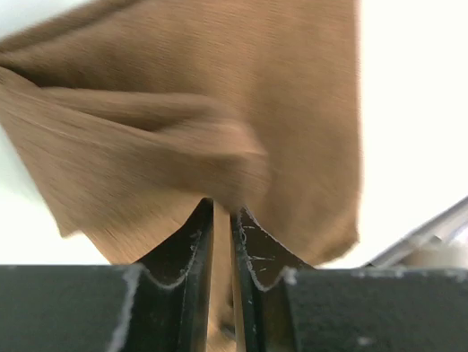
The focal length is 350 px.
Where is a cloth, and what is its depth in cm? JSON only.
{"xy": [202, 80], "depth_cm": 14.3}
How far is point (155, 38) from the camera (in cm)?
12.2
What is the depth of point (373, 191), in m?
0.322
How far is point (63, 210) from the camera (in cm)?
13.5
